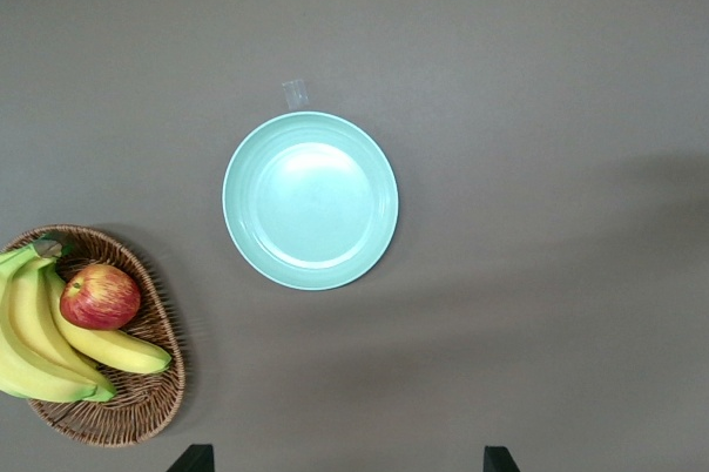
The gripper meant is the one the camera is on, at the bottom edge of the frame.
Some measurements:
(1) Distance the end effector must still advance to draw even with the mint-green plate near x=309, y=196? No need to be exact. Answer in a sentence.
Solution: Measured along the approach axis, the fingertips are short of the mint-green plate near x=309, y=196 by 38 cm.
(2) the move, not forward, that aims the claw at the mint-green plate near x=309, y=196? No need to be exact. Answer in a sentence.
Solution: You point straight at the mint-green plate near x=309, y=196 after moving 7 cm to the left and 13 cm up.
